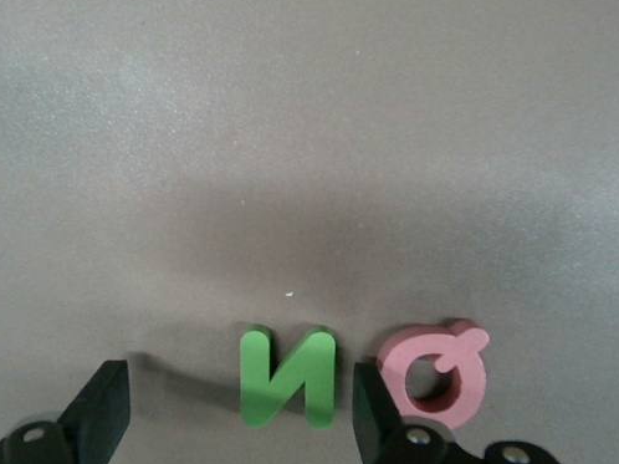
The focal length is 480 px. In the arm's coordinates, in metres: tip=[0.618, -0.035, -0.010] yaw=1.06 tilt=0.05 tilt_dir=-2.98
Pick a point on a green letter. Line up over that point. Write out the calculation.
Green letter: at (308, 366)
Spot straight below the gripper: (239, 397)
Offset right in the picture ~ 0.024 m
Offset up in the picture ~ 0.015 m
Picture right, in the arm's axes = (cos(yaw), sin(yaw)) = (cos(1.06), sin(1.06)) = (0.489, 0.872)
Picture up, in the arm's axes = (-sin(yaw), cos(yaw)) = (-0.872, 0.489)
Move = offset right * picture right + offset up * picture up = 0.024 * (0.489, 0.872) + 0.015 * (-0.872, 0.489) = (-0.001, 0.028) m
New position = tip + move = (0.618, -0.035) + (-0.001, 0.028) = (0.617, -0.007) m
Length of the move = sqrt((-0.001)**2 + 0.028**2) = 0.028 m
Lined up already (within 0.02 m)? 0.028 >= 0.02, so no
